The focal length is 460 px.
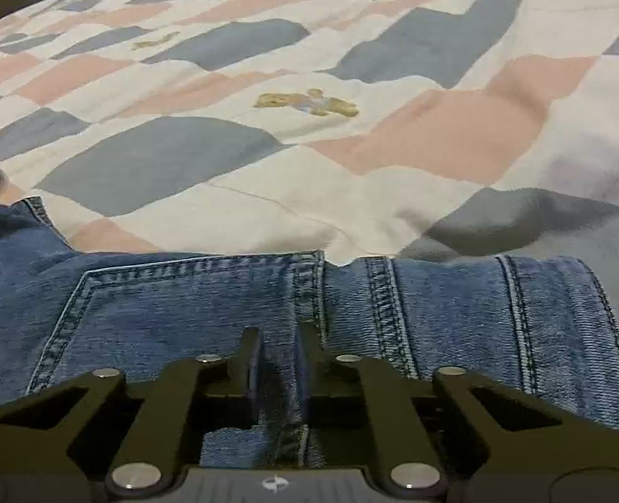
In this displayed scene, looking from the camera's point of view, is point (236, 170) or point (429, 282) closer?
point (429, 282)

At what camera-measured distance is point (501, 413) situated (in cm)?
7.6

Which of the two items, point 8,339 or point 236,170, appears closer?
point 8,339

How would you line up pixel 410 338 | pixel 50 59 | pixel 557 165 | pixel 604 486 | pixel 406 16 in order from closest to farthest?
pixel 604 486
pixel 410 338
pixel 557 165
pixel 406 16
pixel 50 59

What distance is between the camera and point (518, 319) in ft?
0.430

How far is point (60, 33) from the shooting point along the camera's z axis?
69.1 cm

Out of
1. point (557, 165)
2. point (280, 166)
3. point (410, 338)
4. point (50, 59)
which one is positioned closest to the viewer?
point (410, 338)

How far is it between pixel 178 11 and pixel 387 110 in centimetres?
46.9

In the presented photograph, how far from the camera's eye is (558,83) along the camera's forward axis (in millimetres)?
249

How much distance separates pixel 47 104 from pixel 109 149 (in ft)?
0.646

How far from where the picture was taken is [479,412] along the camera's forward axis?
71mm

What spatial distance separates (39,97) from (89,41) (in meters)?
0.187

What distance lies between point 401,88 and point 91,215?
0.251 meters

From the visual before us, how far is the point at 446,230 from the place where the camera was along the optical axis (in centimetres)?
23.2

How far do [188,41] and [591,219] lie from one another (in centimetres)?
47.6

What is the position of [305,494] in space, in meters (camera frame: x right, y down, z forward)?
(0.000, 0.032, 0.054)

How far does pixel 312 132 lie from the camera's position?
1.041ft

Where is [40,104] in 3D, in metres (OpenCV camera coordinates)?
(-0.322, -0.175, 0.466)

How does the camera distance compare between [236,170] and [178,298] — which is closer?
[178,298]

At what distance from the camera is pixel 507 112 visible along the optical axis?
0.275m

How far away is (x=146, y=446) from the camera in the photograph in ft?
0.199

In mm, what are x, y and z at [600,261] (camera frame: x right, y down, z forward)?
(145, 7, 196)

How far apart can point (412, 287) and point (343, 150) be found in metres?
0.168
